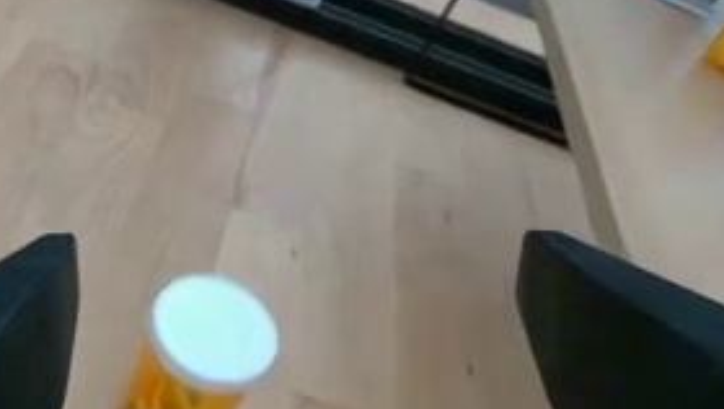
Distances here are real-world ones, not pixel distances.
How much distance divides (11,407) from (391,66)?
1.810 ft

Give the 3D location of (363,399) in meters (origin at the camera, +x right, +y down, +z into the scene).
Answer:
(-0.002, 0.085, 0.383)

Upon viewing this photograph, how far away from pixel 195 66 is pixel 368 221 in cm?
14.8

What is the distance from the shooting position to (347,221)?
46.8cm

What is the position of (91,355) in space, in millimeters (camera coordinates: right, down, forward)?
(-110, 62, 333)

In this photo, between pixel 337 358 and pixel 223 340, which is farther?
pixel 337 358

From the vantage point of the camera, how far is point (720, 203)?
1.075ft

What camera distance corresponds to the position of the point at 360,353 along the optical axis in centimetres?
40.3

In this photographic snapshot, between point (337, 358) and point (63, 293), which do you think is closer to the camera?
point (63, 293)

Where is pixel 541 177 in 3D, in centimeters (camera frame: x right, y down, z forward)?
(11.7, -2.0, 59.3)

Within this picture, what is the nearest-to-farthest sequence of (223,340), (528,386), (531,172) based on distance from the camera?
(223,340) < (528,386) < (531,172)

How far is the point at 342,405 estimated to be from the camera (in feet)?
1.231

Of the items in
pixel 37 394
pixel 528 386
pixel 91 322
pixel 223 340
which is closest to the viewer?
pixel 37 394

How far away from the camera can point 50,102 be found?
0.429 m

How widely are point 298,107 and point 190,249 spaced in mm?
160

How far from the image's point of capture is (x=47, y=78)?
44.3 cm

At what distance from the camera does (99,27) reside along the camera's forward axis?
1.636 ft

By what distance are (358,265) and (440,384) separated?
7.3cm

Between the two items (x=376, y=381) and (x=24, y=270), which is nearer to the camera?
(x=24, y=270)

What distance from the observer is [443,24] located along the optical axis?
656mm

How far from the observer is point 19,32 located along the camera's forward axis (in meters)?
0.460

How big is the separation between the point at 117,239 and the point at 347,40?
27.8 cm

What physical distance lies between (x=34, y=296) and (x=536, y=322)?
0.060 metres
